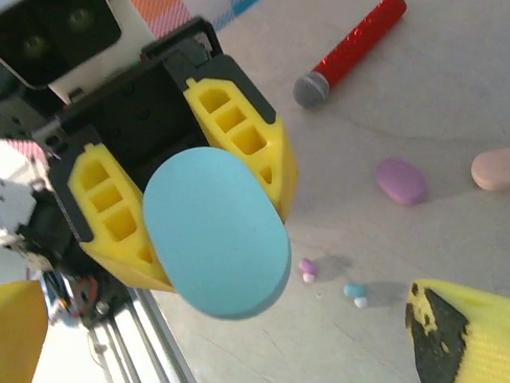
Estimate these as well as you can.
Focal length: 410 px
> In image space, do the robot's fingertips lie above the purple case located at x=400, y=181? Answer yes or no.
No.
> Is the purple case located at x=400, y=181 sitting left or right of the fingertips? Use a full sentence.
Horizontally, the purple case located at x=400, y=181 is offset from the gripper to the right.
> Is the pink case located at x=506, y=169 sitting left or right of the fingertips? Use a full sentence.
Horizontally, the pink case located at x=506, y=169 is offset from the gripper to the right.
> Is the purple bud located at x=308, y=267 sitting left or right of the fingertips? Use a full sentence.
Horizontally, the purple bud located at x=308, y=267 is offset from the gripper to the right.
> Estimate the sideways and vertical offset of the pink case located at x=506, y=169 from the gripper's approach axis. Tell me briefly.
Shift 29.4 cm right and 13.4 cm down.
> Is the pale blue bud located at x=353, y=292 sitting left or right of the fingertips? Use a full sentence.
Horizontally, the pale blue bud located at x=353, y=292 is offset from the gripper to the right.
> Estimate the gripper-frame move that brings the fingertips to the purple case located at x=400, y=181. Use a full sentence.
Move the gripper 20.0 cm right, 16.4 cm down and 32.6 cm forward.
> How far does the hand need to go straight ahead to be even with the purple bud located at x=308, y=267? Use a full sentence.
Looking down the gripper's axis, the fingertips are behind the purple bud located at x=308, y=267 by 28.3 cm.
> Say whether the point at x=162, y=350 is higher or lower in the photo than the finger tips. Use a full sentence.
In the photo, the point at x=162, y=350 appears lower than the finger tips.
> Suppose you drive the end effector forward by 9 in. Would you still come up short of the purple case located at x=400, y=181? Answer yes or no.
yes
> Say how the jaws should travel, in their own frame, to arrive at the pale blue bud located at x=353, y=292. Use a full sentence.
The gripper should go 13.7 cm right, 24.9 cm down and 24.5 cm forward.
